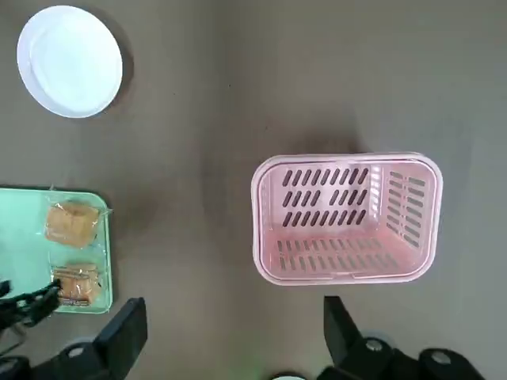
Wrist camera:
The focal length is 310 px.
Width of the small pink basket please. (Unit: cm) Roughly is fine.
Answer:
19
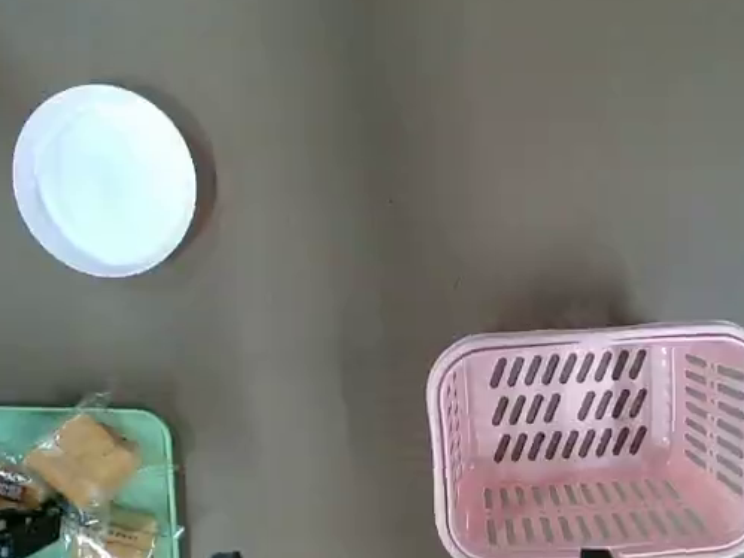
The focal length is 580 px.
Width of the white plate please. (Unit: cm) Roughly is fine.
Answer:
18
